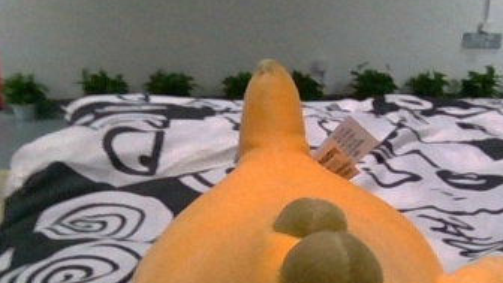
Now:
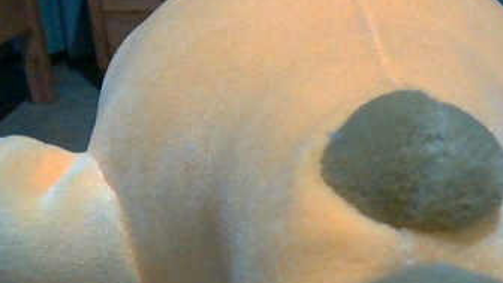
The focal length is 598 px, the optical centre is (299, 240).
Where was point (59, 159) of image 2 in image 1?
moved
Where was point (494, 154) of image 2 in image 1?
moved
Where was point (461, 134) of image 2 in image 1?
moved
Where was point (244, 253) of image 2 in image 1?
moved
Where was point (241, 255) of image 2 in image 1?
moved
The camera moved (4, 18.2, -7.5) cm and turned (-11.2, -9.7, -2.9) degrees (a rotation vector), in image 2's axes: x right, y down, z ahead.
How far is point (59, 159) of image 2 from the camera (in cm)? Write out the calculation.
Same point in image 1: it moved, so can't triangulate
Depth ≈ 12.3 cm
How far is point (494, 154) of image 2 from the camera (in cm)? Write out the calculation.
Same point in image 1: it moved, so can't triangulate
Depth ≈ 6.3 cm
